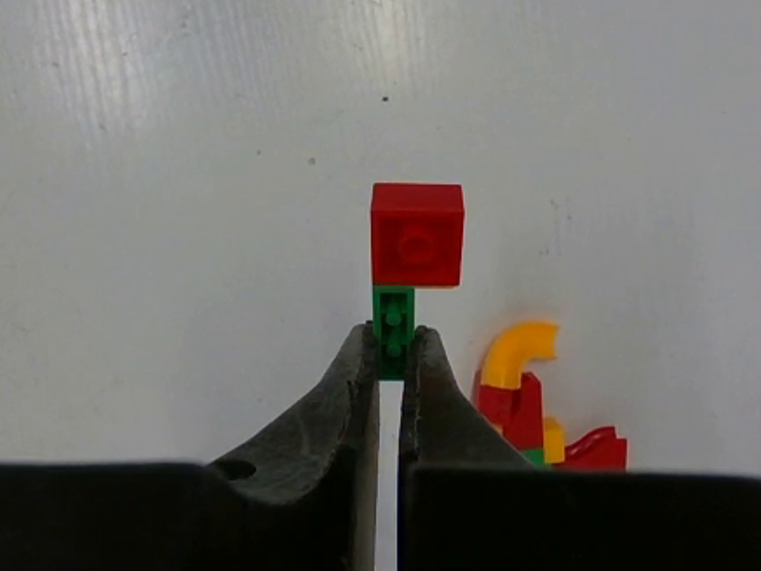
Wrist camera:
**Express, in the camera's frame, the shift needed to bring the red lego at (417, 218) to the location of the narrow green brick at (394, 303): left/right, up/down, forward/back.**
left by 0.4 cm; down by 1.6 cm; forward by 1.5 cm

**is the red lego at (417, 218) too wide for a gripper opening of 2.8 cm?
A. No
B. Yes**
A

